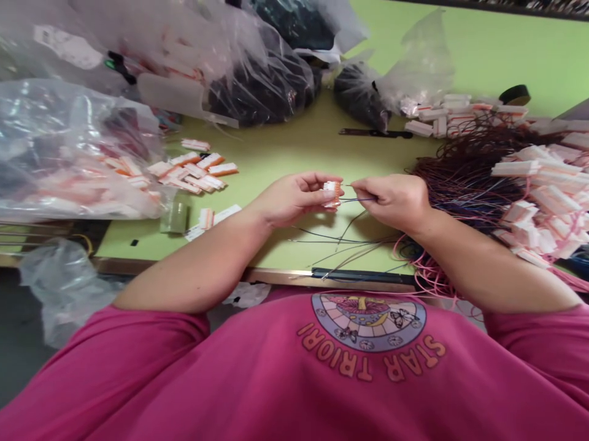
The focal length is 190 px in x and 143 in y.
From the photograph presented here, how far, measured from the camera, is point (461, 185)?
238mm

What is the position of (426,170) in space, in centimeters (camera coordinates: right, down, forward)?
(21.5, -10.9, 27.8)

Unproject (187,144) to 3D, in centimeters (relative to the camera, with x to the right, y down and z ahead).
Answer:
(-18.4, -18.2, 39.5)

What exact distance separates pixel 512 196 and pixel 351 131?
0.309 meters

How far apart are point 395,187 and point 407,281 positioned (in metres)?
0.214

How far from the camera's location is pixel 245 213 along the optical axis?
249mm

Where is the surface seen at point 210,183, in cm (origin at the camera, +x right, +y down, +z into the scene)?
(-13.5, -8.2, 36.1)

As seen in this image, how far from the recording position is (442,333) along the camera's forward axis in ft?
0.535

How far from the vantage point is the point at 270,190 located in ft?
0.817

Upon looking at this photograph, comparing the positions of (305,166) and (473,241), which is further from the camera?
(305,166)

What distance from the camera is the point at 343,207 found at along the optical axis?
1.162ft

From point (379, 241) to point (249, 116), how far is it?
0.377 metres

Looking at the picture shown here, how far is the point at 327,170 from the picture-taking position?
35.6 cm

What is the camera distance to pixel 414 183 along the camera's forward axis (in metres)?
0.183

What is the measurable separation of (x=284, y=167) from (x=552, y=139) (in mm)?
465

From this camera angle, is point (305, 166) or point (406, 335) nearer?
point (406, 335)

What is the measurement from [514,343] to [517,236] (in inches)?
6.01

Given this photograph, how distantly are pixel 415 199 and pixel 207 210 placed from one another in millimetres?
310

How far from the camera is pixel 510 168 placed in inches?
7.00

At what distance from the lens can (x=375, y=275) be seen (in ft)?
0.936
